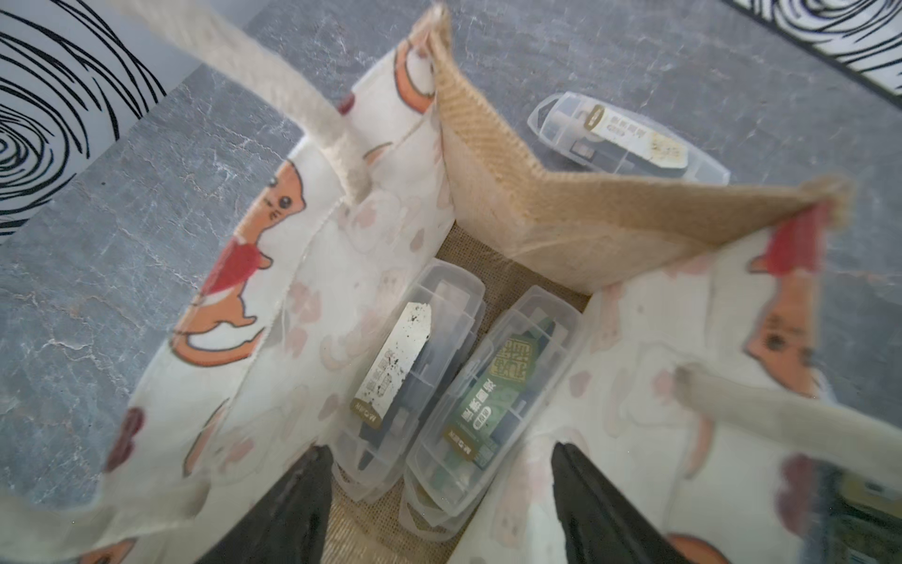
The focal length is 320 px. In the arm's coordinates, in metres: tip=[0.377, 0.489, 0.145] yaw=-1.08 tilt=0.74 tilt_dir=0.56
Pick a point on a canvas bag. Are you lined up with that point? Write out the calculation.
Canvas bag: pixel (242, 390)
Where the gripper would land, going straight down: (453, 421)
Gap right in the picture ≈ -0.076 m
Gap up in the picture ≈ 0.018 m
Picture right, in the arm's axes = (cos(yaw), sin(yaw)) = (cos(-1.08), sin(-1.08)) = (0.471, -0.882)
Picture up, in the arm's axes = (-sin(yaw), cos(yaw)) = (0.882, 0.471)
Move = gap right * picture right + gap up * picture up = -0.076 * (0.471, -0.882) + 0.018 * (0.882, 0.471) = (-0.020, 0.076) m
Target = tip + move = (0.377, 0.489) + (-0.020, 0.076) = (0.357, 0.565) m
Distance to move = sqrt((-0.020)^2 + 0.076^2) = 0.079 m
Lined up (within 0.02 m)? 0.079 >= 0.02, so no
